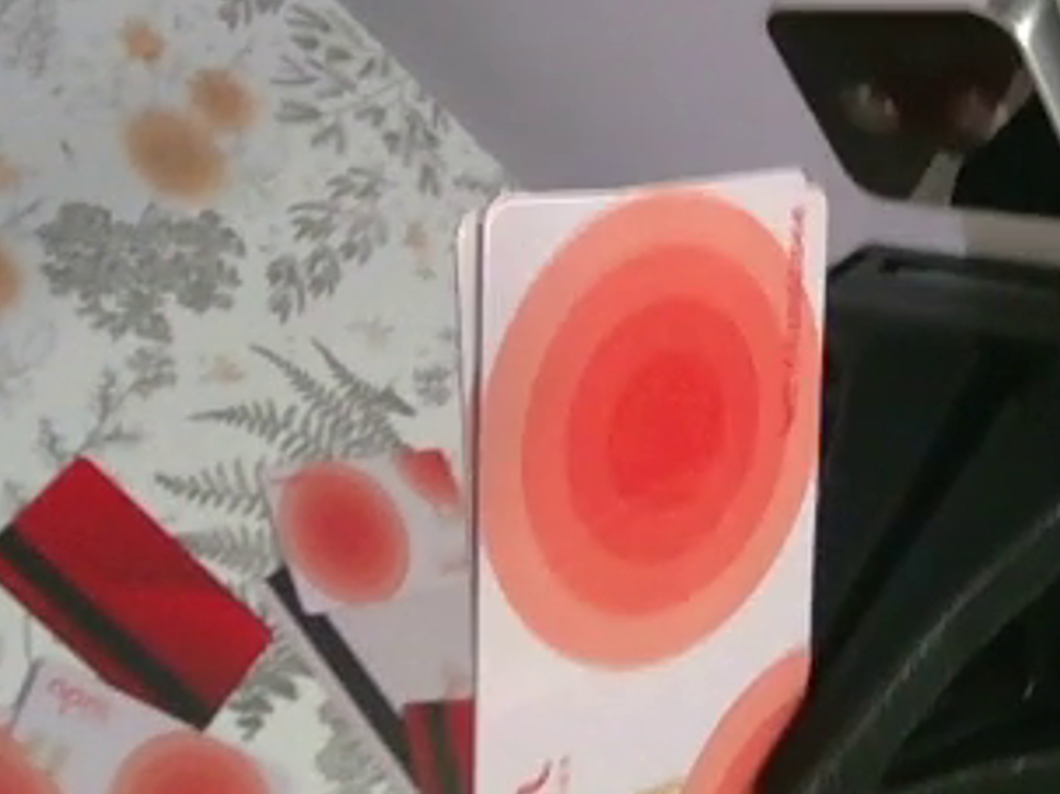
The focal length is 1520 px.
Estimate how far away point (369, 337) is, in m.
0.591
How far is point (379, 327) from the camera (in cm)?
59.8
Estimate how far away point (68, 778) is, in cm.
41.8
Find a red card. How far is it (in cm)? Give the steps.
Location: (89, 561)
Opposite edges: (28, 507), (231, 695)
Span in pixels = sqrt((231 - 28)**2 + (695 - 507)**2) = 277 px
True span ~ 8.4 cm
Depth = focal length * true span / span in pixels = 1520 * 8.4 / 277 = 46.1 cm
